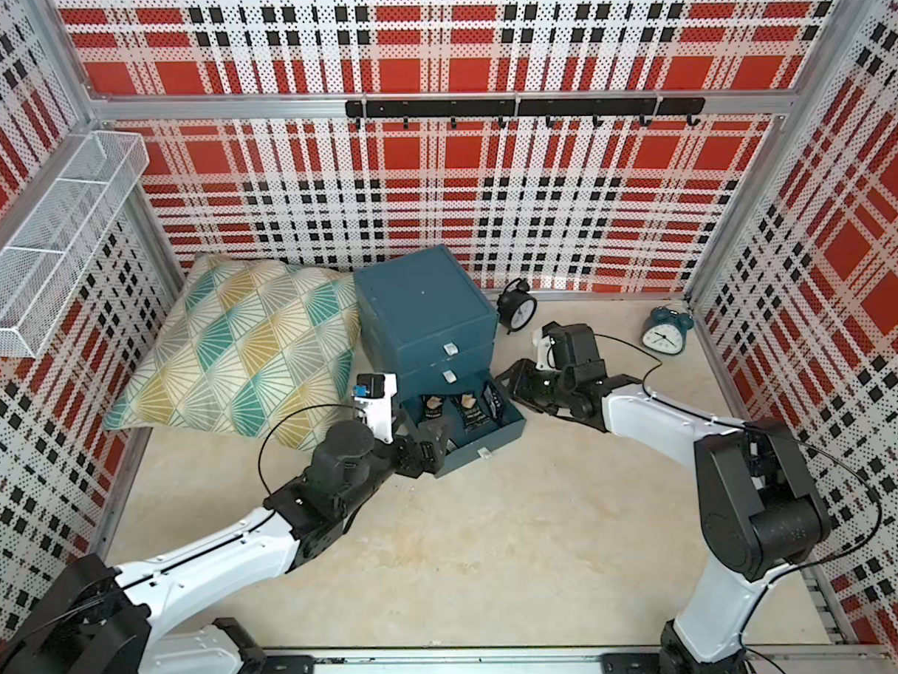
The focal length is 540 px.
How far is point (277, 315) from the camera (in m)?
0.984
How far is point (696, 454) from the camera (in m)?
0.521
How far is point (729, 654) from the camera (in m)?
0.632
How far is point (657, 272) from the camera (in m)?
1.236
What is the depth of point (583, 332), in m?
0.763
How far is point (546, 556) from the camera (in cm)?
87.2
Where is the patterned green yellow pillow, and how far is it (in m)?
(259, 349), 0.943 m
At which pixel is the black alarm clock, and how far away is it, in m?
(517, 307), 1.124 m
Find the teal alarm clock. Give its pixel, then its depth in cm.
(665, 329), 109.8 cm
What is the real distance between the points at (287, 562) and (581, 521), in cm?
52.8
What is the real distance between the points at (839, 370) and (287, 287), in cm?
94.6
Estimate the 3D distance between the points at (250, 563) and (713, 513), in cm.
45.4
